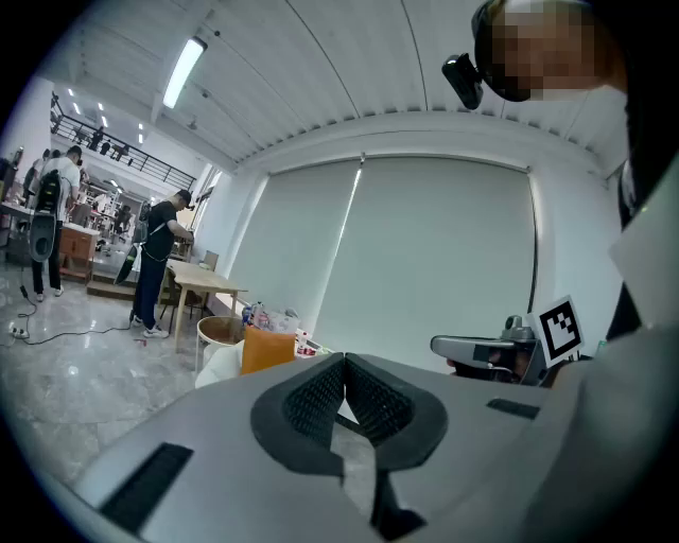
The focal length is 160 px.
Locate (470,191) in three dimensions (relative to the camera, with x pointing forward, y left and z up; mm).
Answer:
(1084, -1111, 704)

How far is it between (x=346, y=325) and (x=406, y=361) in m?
0.579

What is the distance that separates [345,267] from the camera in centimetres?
146.7

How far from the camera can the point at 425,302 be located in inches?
44.37

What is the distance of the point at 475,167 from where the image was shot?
107.5cm

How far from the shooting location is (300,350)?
1294 mm

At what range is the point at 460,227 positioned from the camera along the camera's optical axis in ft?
3.583

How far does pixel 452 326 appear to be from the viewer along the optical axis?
1012mm

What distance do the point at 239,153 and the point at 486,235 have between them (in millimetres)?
3841

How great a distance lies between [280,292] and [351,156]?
5.836 feet

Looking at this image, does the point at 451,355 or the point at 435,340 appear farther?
the point at 435,340

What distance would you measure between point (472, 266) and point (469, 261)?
4.7 centimetres

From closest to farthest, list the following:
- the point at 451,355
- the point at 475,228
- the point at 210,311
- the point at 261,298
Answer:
the point at 451,355
the point at 475,228
the point at 261,298
the point at 210,311

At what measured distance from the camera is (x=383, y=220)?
4.554 ft

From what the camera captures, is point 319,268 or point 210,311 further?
point 210,311

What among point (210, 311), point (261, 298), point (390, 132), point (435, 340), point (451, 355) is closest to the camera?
point (451, 355)

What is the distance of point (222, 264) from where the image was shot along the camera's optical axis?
215.0 centimetres

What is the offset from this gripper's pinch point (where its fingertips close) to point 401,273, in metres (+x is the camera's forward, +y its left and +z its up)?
(1.137, -0.469, 0.048)

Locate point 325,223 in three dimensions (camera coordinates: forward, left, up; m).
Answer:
(1.664, 0.183, 0.527)

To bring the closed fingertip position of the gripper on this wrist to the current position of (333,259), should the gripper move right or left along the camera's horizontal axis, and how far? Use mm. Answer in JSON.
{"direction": "left", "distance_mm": 91}

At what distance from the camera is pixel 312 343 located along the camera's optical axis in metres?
1.475

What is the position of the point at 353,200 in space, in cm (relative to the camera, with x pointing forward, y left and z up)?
(156.1, -11.8, 73.5)

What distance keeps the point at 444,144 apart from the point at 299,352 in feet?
7.619

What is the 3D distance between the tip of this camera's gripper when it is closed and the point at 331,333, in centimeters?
139.8

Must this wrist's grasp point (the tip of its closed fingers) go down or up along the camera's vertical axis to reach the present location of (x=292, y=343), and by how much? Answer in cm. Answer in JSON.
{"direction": "down", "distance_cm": 46.9}

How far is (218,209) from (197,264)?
1.184 meters

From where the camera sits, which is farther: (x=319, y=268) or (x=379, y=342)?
(x=319, y=268)
